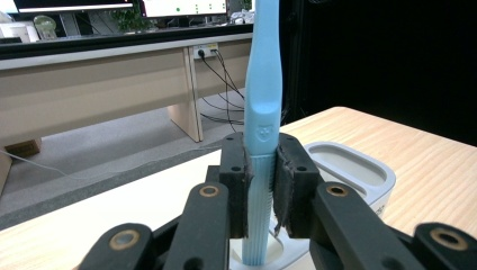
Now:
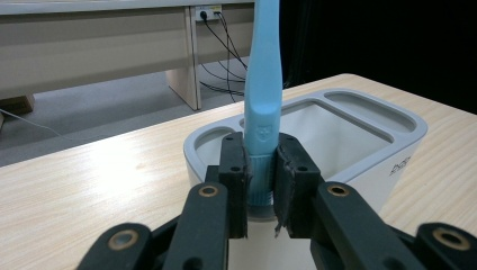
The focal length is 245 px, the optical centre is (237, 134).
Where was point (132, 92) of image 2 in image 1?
[135, 128]
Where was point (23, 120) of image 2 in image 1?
[30, 163]
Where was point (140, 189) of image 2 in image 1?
hidden
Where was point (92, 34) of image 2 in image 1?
[98, 78]
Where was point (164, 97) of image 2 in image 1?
[167, 130]
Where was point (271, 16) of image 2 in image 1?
moved
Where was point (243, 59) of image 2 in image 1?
[241, 90]
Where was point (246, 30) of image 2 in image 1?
[242, 63]
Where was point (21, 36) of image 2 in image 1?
[33, 85]
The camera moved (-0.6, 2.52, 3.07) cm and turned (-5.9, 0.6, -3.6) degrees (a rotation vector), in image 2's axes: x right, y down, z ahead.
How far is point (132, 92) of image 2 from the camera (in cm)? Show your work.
Same point in image 1: (135, 128)
Lens distortion: small
With the camera's turn undone = (135, 128) rotated by (5.9, -0.6, 3.6) degrees = (132, 96)
Disparity in y = 96 − 92 = 4 px, too small to triangulate
Depth ≈ 202.0 cm
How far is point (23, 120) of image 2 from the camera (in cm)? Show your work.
Same point in image 1: (30, 163)
Lens distortion: small
With the camera's turn undone = (30, 163) rotated by (5.9, -0.6, 3.6) degrees = (26, 125)
Disparity in y = 125 − 120 = 5 px, too small to triangulate
Depth ≈ 163.1 cm
